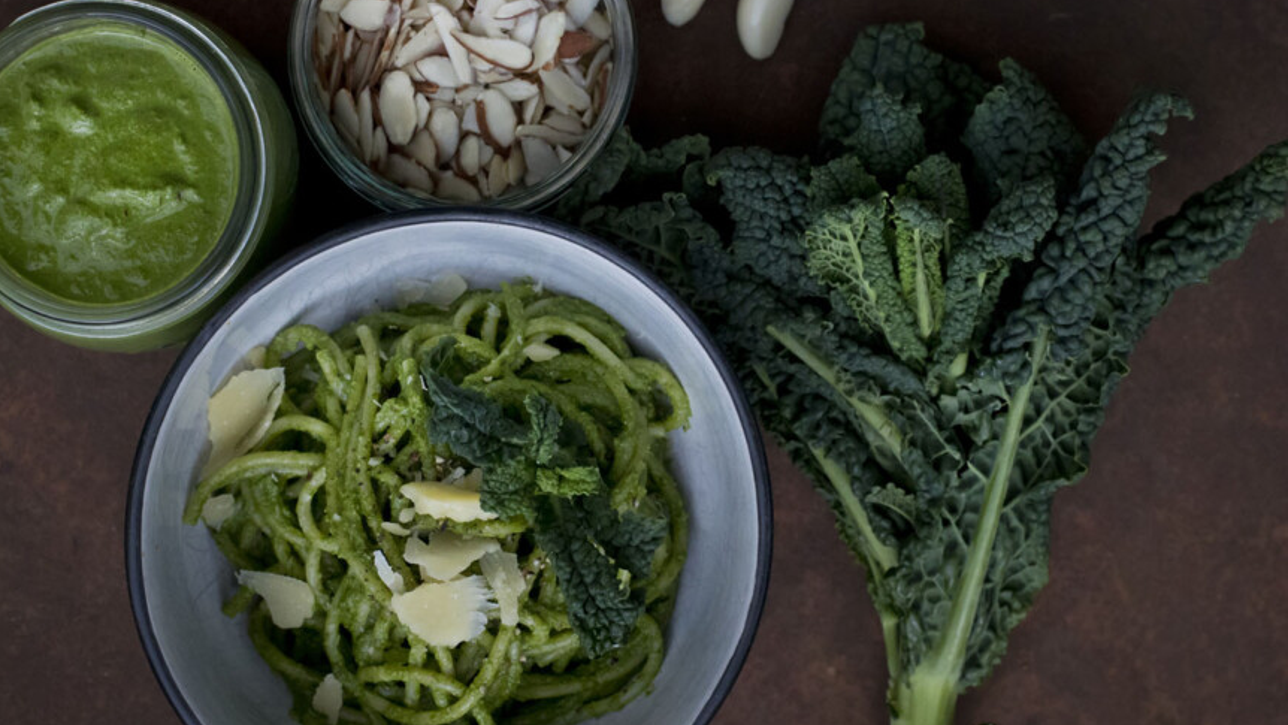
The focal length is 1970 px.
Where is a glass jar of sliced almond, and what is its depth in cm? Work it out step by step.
Pixel: (460, 48)
Opposite edges: (290, 72), (631, 27)
Size in pixels = sqrt((631 - 290)^2 + (72 - 27)^2) = 344 px
Physical size ≈ 9.6 cm
Distance = focal length * physical size / size in pixels = 1970 * 9.6 / 344 = 55.0 cm
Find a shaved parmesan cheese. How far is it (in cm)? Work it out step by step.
Pixel: (242, 413)
Opposite edges: (203, 477), (278, 366)
Size in pixels = sqrt((278 - 203)^2 + (477 - 366)^2) = 134 px
Physical size ≈ 3.5 cm
Distance = focal length * physical size / size in pixels = 1970 * 3.5 / 134 = 51.5 cm
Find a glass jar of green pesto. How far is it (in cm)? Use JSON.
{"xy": [114, 171], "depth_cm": 49.9}
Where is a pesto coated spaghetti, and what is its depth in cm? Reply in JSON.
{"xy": [457, 525], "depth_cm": 50.0}
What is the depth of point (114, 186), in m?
0.499
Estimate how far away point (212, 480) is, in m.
0.513
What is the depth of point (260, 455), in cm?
51.2
